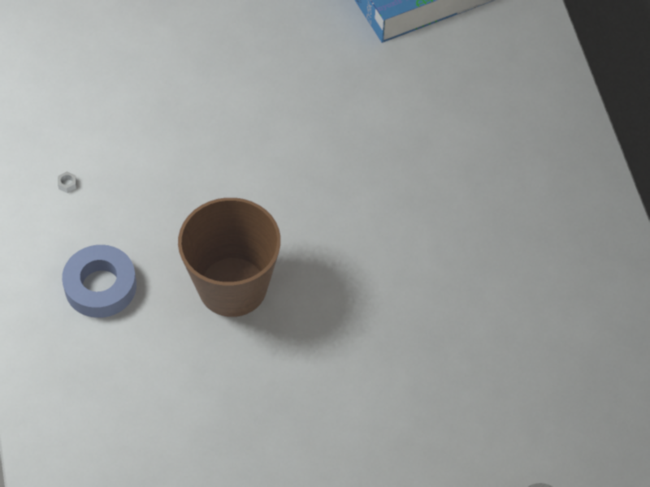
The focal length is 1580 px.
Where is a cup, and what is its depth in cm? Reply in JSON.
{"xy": [230, 253], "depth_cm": 138.8}
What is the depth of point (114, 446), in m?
1.302
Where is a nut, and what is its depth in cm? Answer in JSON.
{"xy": [64, 178], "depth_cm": 143.3}
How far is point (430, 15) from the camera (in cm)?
152.7
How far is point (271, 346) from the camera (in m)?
1.352
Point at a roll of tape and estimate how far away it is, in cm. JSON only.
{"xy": [107, 297], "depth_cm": 135.3}
